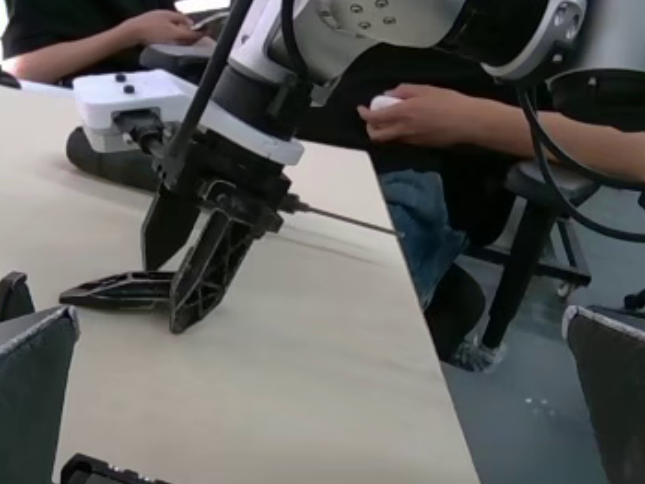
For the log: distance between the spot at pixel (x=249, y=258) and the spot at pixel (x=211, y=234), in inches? 4.6 in.
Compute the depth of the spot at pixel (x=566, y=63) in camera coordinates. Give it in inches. 14.1 in.
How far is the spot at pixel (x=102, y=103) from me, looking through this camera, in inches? 17.6 in.
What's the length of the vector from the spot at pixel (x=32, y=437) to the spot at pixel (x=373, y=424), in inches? 11.3 in.
